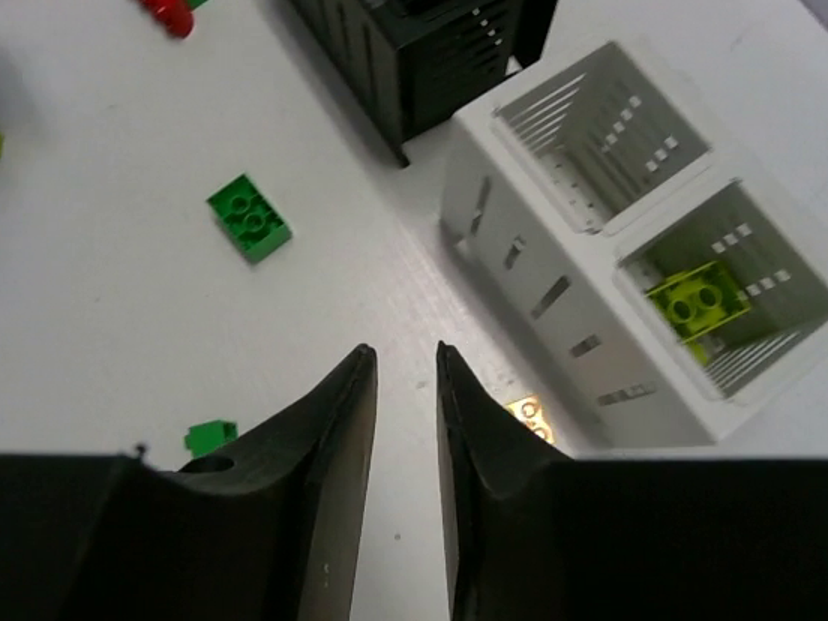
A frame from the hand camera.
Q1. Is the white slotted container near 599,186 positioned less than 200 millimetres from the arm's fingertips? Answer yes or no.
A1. No

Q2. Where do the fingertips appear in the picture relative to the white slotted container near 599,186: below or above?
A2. Below

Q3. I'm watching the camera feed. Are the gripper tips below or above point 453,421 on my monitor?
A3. Above

